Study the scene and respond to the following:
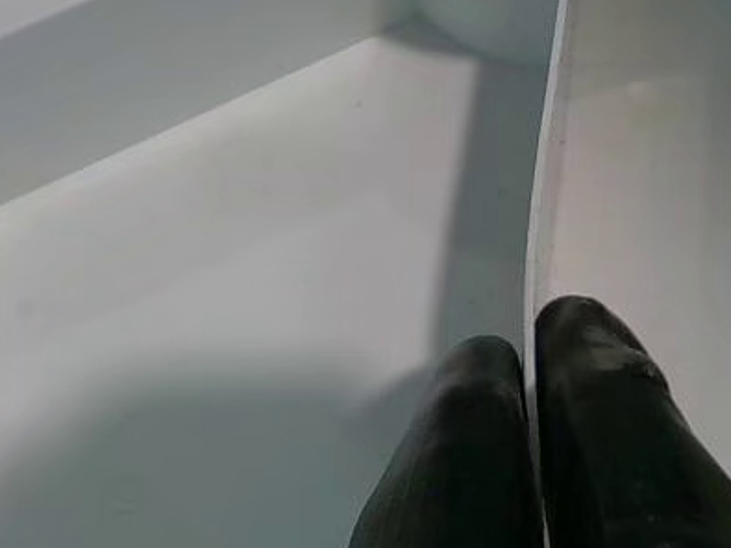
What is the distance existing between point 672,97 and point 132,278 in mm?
134

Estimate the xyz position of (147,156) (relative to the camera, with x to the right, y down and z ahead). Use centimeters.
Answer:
(-5.7, -3.1, 20.6)

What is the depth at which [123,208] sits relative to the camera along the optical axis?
0.666ft

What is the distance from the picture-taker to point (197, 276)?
0.184 meters

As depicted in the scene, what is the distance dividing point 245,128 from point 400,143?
4.4 centimetres

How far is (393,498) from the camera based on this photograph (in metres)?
0.071

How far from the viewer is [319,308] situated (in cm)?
16.8

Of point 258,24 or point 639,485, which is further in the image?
point 258,24

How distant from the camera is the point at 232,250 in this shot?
0.184 metres

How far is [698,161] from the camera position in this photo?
14.9cm

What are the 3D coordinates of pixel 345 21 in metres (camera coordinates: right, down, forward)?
(-0.005, -0.064, 0.191)

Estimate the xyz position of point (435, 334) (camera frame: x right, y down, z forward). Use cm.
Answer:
(1.5, 1.3, 15.7)

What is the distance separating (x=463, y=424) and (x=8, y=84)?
0.162 meters

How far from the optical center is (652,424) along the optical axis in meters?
0.068

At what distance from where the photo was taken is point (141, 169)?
0.205m

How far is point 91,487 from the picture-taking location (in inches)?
6.59

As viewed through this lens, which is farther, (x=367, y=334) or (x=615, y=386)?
(x=367, y=334)

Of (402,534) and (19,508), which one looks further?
(19,508)

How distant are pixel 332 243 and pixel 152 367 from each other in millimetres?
49

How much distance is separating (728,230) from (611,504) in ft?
0.319
